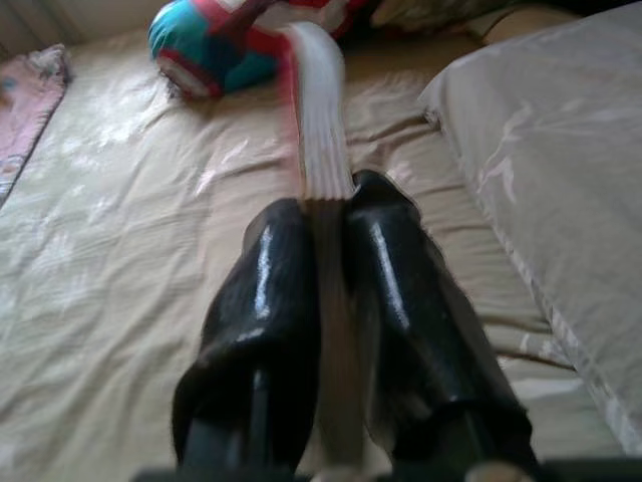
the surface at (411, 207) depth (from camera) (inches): 2.9
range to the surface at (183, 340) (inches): 19.0
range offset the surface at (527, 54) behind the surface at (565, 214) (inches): 7.0
